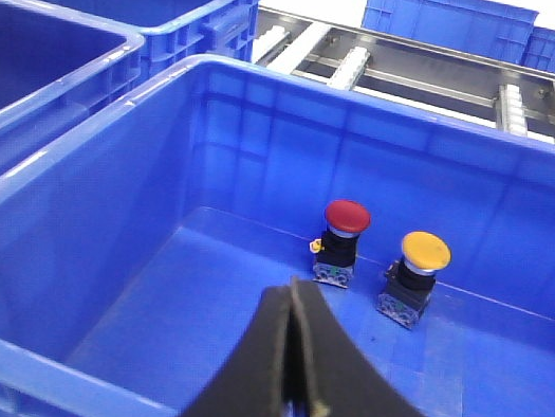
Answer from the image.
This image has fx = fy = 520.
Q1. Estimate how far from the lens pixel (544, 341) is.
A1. ~439 mm

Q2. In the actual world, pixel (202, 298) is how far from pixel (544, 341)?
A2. ~287 mm

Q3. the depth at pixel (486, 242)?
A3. ~438 mm

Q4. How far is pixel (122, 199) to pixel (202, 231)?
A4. ~129 mm

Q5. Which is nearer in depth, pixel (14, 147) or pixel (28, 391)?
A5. Pixel (28, 391)

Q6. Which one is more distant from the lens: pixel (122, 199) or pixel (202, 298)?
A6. Pixel (202, 298)

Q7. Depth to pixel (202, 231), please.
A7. ~491 mm

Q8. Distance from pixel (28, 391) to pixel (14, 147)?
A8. ~185 mm

